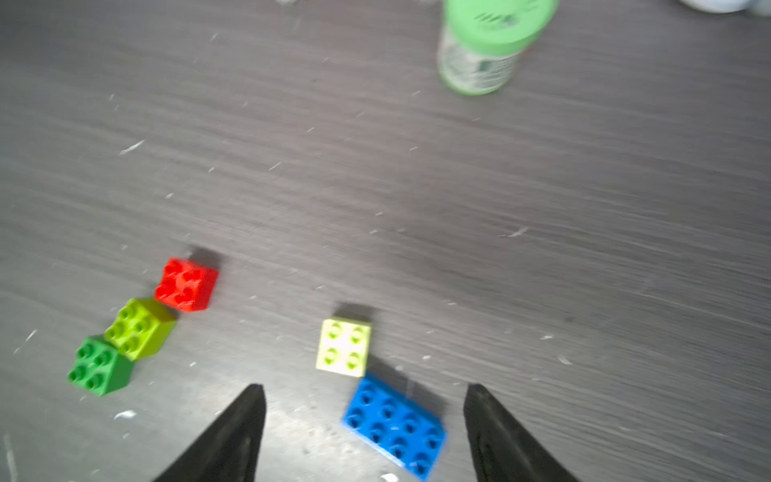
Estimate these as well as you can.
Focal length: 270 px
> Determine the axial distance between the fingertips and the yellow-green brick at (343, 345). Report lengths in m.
around 0.075 metres
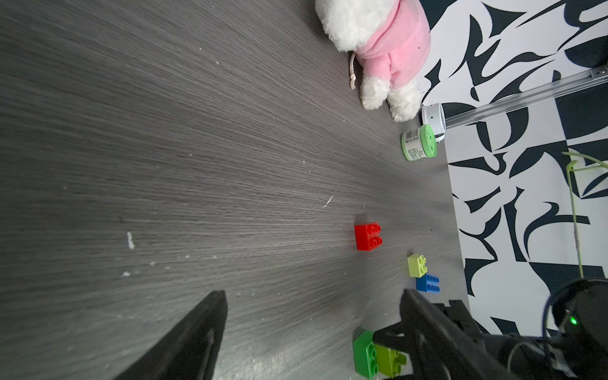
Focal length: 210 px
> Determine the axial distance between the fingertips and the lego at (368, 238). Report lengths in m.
around 0.158 metres
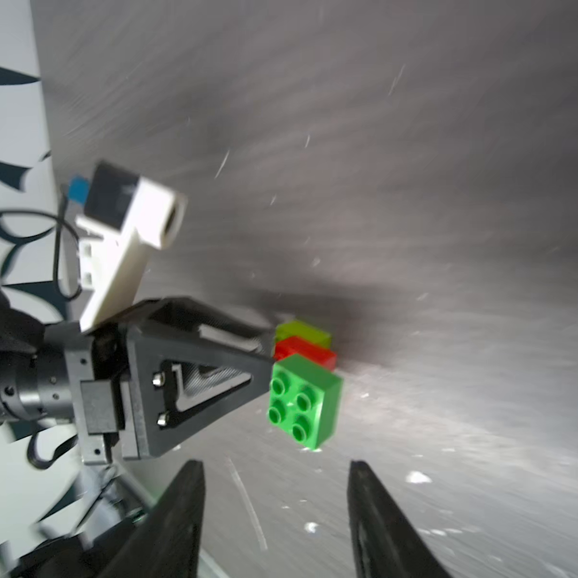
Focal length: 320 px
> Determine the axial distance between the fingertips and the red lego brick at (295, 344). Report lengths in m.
around 0.098 metres
